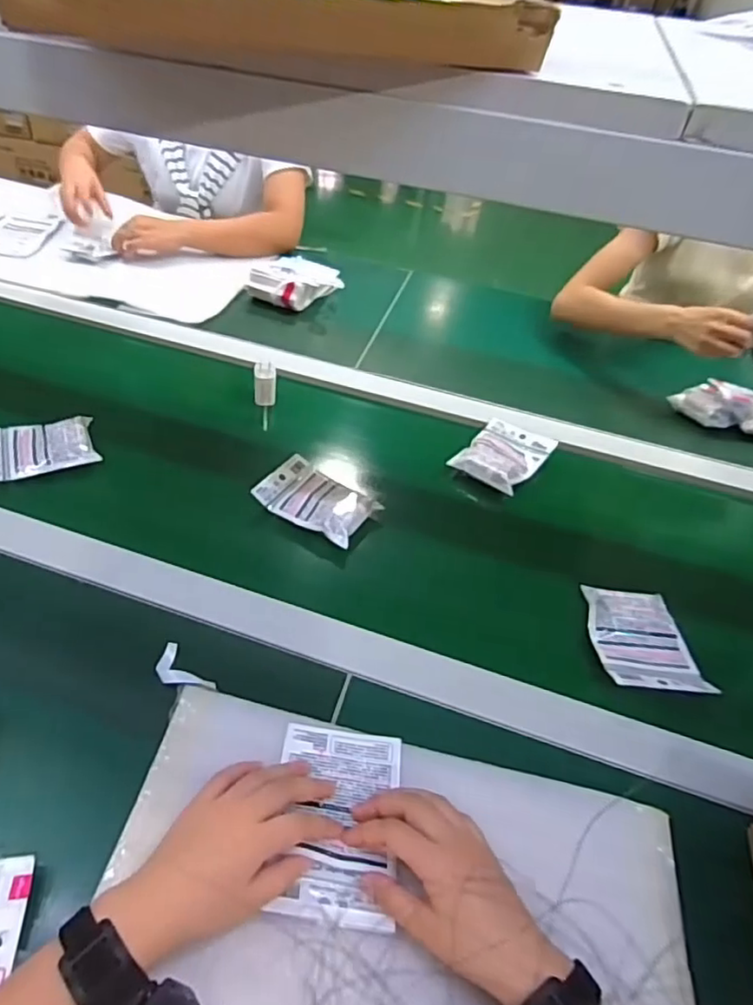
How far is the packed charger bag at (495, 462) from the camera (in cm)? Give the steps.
Edge pixels: (446, 464), (557, 445)
Physical size ≈ 15.2 cm
Size in pixels = √((557 - 446)² + (464 - 445)²) = 113 px
Focal length ≈ 610 px
Distance = focal length × physical size / size in pixels = 610 × 15.2 / 113 = 82.1 cm
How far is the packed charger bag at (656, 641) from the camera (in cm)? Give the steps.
Edge pixels: (580, 587), (720, 693)
Physical size ≈ 17.8 cm
Size in pixels = √((720 - 580)² + (693 - 587)²) = 176 px
Distance = focal length × physical size / size in pixels = 610 × 17.8 / 176 = 61.7 cm
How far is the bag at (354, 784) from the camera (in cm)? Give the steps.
Edge pixels: (349, 732), (329, 924)
Physical size ≈ 15.0 cm
Size in pixels = √((349 - 329)² + (924 - 732)²) = 193 px
Distance = focal length × physical size / size in pixels = 610 × 15.0 / 193 = 47.4 cm
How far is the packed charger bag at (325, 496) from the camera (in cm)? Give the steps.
Edge pixels: (269, 474), (359, 529)
Physical size ≈ 12.7 cm
Size in pixels = √((359 - 269)² + (529 - 474)²) = 105 px
Distance = focal length × physical size / size in pixels = 610 × 12.7 / 105 = 73.8 cm
